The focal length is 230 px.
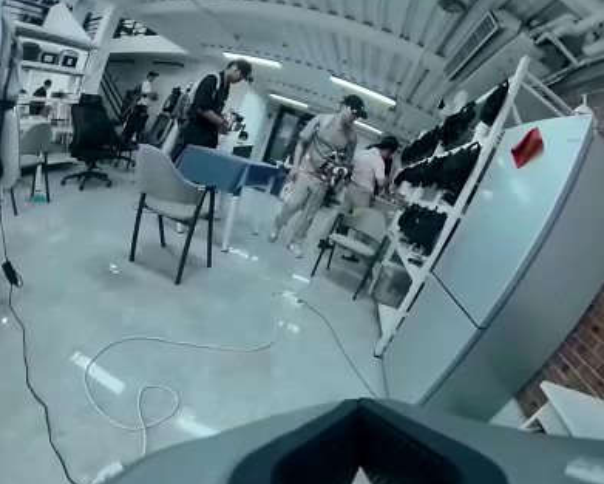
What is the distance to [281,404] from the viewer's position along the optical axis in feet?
2.903

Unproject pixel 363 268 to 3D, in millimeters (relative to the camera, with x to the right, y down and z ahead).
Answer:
(784, 326, 2894)

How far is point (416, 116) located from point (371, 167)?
2.709 m

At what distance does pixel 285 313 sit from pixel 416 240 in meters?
0.985

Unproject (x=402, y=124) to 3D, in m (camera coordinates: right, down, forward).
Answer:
(2.050, -2.635, 4.638)

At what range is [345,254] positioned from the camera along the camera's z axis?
10.107 feet

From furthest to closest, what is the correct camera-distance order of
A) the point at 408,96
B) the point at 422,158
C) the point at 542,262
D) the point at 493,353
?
1. the point at 408,96
2. the point at 422,158
3. the point at 493,353
4. the point at 542,262

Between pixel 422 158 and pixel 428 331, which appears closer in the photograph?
pixel 428 331

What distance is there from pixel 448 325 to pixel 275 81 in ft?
18.744

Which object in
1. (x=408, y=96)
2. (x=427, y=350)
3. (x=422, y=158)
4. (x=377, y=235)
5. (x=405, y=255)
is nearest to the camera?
(x=427, y=350)

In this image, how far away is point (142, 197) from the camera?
1.508 meters

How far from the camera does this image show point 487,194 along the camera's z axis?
0.867 m

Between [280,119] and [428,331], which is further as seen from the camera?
[280,119]

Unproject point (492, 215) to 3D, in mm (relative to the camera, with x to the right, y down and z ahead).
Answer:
(771, -142, 779)

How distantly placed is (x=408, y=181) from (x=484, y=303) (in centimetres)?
195.4

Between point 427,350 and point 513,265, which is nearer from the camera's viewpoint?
point 513,265

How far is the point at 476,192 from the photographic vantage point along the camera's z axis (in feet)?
3.165

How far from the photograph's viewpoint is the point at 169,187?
1.335 meters

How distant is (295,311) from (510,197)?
141.5 cm

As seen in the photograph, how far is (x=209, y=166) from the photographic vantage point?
1.908m

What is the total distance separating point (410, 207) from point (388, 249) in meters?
0.550

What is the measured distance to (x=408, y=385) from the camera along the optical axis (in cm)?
88.5

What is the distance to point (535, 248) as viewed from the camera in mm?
521
